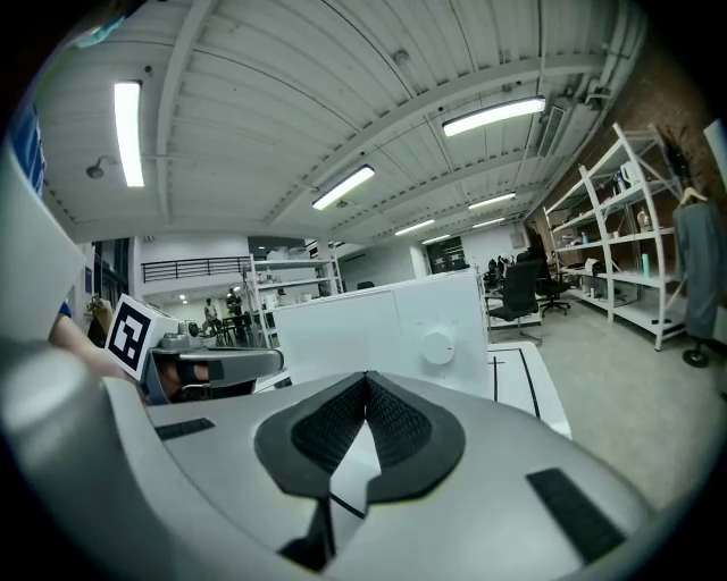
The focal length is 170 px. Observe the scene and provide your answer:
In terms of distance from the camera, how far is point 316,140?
165.5cm

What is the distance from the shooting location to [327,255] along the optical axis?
171.25 inches

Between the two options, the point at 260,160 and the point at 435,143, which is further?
the point at 435,143

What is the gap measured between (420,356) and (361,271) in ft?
15.829

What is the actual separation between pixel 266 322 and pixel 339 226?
121.42 inches

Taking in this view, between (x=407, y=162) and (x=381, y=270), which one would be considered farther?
(x=381, y=270)

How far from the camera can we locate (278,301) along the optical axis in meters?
3.040

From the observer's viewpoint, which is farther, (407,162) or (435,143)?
(407,162)

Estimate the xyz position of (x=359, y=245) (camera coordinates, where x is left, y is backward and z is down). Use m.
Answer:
(0.184, -4.749, -1.201)

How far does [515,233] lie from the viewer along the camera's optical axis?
144.17 inches

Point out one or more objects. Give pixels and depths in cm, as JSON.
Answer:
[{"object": "round knob", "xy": [437, 346], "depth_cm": 17.1}]

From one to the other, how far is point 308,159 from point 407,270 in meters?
3.344

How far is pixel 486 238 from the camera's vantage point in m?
4.076

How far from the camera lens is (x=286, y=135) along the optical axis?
1.463m

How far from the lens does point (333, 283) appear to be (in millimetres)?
4288

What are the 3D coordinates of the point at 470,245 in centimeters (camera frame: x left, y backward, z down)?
(-293.2, -430.4, -119.4)

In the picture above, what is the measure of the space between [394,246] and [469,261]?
218.4 cm

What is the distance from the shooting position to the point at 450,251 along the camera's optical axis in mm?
4622
